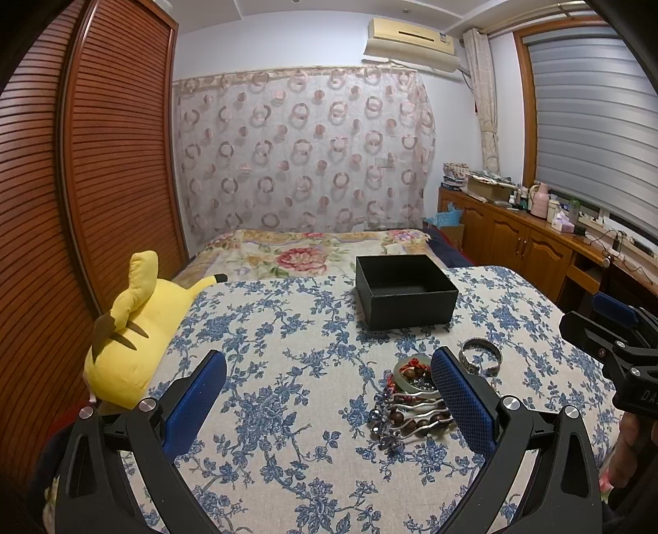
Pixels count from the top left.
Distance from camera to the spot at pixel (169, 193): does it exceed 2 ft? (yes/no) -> Yes
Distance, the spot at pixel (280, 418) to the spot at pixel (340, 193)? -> Around 6.9 ft
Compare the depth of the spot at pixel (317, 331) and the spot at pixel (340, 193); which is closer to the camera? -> The spot at pixel (317, 331)
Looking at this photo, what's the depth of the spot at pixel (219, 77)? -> Around 4.9 ft
